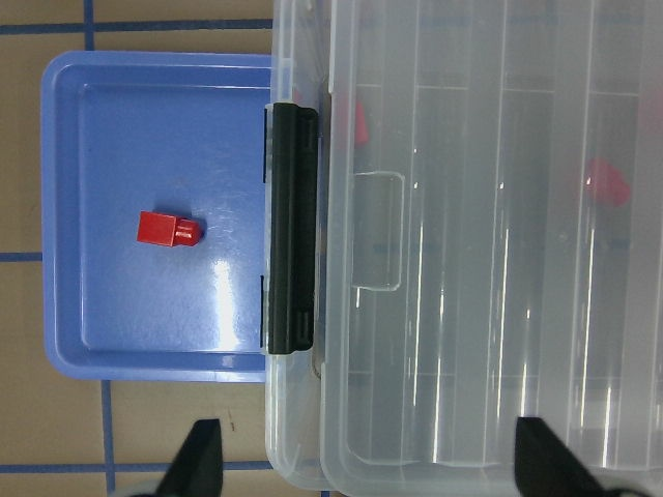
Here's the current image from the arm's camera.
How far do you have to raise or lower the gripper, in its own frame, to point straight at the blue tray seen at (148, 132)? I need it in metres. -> 0.146 m up in the tool frame.
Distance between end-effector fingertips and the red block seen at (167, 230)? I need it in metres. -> It's 0.376 m.
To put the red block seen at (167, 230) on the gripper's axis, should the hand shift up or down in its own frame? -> Shift up.
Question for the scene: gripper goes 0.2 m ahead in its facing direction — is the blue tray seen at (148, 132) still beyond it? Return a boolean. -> True
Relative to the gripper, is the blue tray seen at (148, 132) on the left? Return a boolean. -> True
